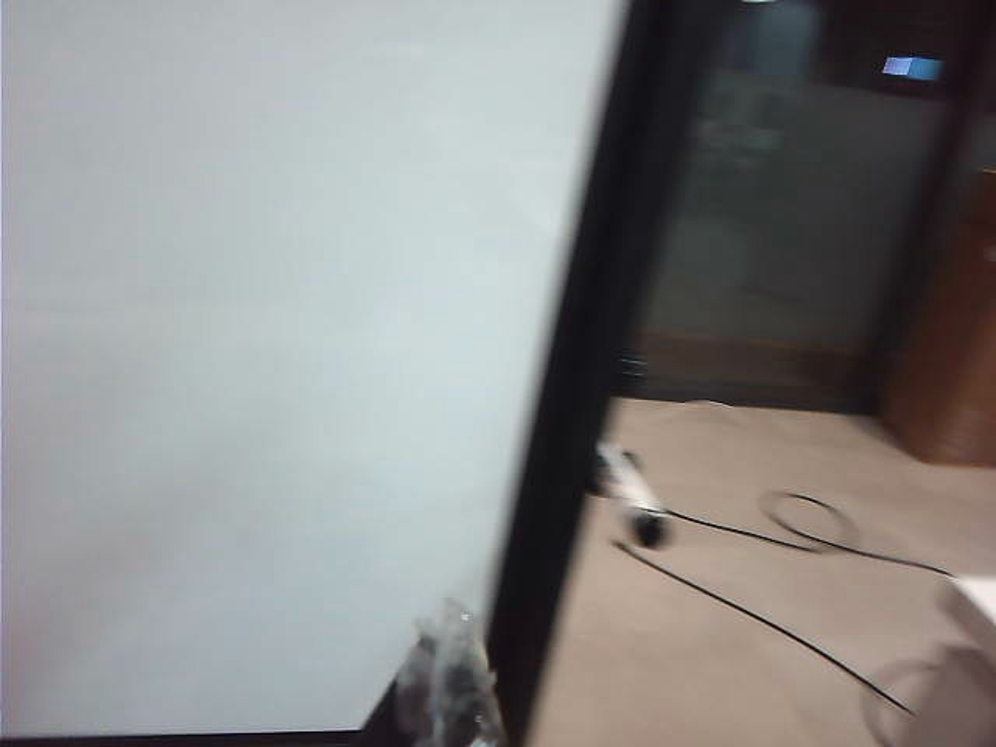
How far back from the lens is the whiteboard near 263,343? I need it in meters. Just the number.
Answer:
0.291
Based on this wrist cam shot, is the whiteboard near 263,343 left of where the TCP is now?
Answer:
Yes.
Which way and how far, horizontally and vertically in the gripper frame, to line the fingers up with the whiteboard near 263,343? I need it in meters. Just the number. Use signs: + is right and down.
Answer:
-0.095, 0.061
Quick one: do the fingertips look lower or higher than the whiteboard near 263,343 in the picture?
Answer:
Lower.
